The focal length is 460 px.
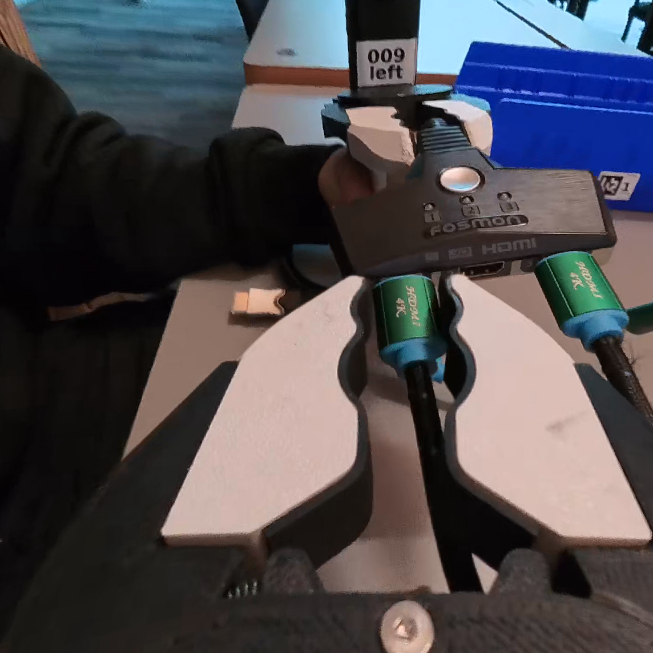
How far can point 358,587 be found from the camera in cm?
20.9

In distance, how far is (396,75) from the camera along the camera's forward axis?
0.969 ft

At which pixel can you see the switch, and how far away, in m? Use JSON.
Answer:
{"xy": [469, 220], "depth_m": 0.149}

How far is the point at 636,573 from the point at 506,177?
0.14m

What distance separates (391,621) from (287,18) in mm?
1075

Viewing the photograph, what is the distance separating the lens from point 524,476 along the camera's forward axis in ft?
0.22

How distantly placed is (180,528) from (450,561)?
0.07m

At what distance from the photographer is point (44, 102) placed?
357mm

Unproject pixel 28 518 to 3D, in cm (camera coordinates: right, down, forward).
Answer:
(-16.5, 10.9, 30.5)

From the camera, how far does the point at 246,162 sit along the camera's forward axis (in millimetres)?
326

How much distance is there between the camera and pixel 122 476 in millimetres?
78

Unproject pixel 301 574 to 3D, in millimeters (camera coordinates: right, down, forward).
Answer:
(-2, 31, 61)

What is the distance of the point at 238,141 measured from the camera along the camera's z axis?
0.33m

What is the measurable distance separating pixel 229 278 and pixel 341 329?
0.27m

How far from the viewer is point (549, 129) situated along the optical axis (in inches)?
14.68

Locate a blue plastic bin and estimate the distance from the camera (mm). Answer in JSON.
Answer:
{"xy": [629, 125], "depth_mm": 358}
